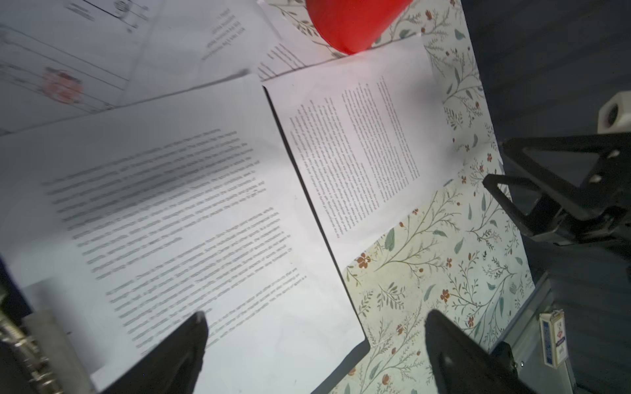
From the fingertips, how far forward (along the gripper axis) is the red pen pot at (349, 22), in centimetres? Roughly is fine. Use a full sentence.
The along-axis distance from the fingertips to the red pen pot at (349, 22) works out to 23 cm.

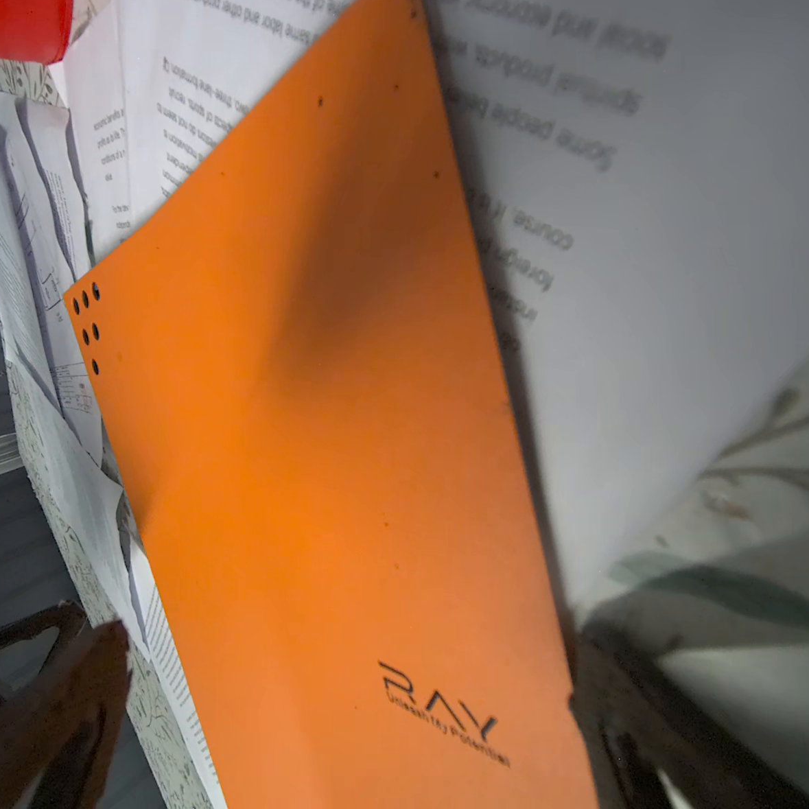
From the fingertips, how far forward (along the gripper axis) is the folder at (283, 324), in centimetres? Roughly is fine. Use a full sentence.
The along-axis distance from the fingertips to the folder at (283, 324) works out to 6 cm.

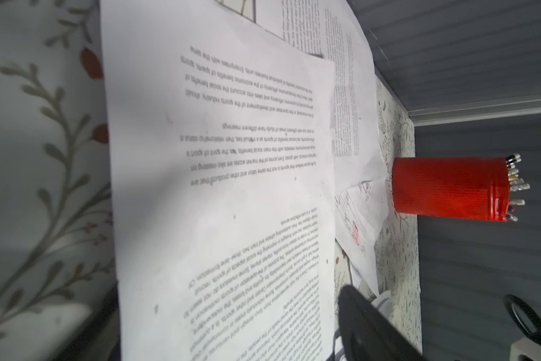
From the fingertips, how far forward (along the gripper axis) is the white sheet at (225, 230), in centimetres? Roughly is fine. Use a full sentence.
The along-axis distance from the fingertips to the white sheet at (225, 230) works out to 4 cm.

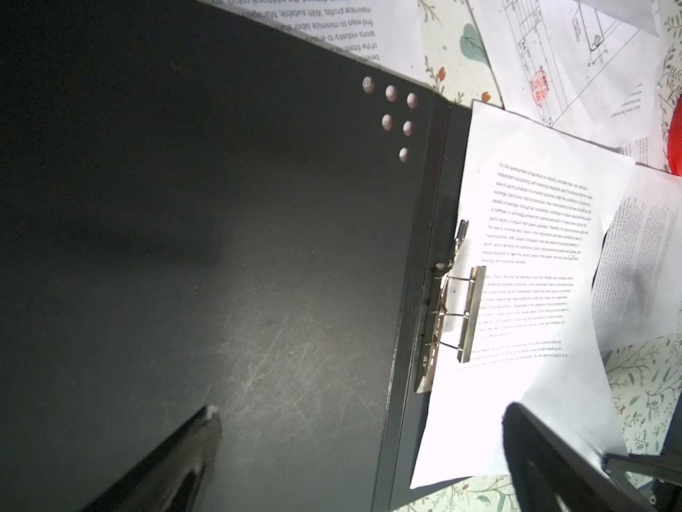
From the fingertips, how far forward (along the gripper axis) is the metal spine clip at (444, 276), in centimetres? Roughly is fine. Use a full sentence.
The along-axis distance from the fingertips to the metal spine clip at (444, 276) works out to 12 cm.

